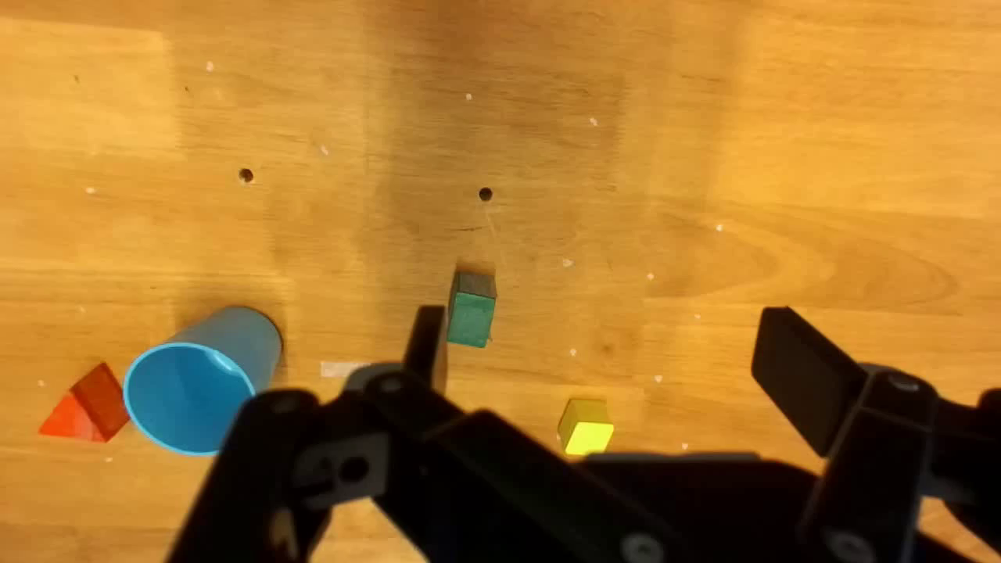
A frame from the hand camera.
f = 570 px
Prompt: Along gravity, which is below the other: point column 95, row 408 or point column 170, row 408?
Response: point column 95, row 408

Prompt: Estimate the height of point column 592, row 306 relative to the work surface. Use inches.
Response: 0.0 in

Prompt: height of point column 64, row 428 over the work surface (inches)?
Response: 1.6 in

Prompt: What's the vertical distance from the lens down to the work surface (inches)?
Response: 15.5 in

